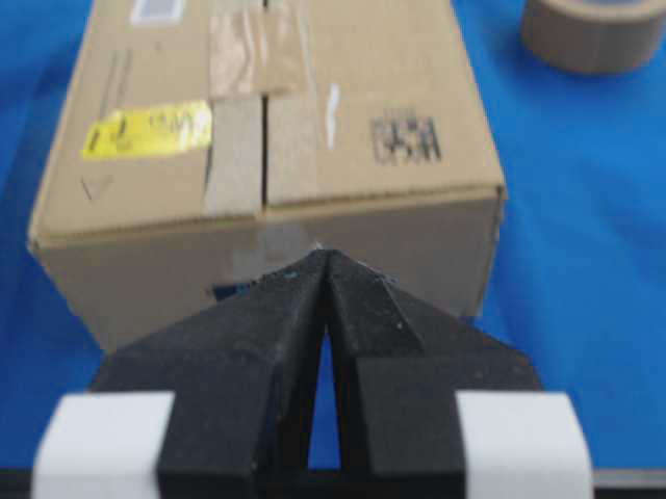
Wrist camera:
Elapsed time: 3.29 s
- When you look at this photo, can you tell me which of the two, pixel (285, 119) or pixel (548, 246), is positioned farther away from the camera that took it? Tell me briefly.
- Pixel (548, 246), I'd say.
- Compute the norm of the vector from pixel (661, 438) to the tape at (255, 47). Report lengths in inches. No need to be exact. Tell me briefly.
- Looks like 11 inches.
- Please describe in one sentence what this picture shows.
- A dark gripper with white-tipped sides is positioned in front of a taped cardboard box on a blue surface, with a brown roll of tape partly visible at the upper right.
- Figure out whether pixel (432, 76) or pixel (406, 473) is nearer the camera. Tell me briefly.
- Should be pixel (406, 473).
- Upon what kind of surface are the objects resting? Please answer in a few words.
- A blue, cloth-like surface
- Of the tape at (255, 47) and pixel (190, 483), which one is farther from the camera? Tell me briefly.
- The tape at (255, 47), it's more distant.
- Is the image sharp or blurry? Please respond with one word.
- Blurry
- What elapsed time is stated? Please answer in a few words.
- 3.29 seconds
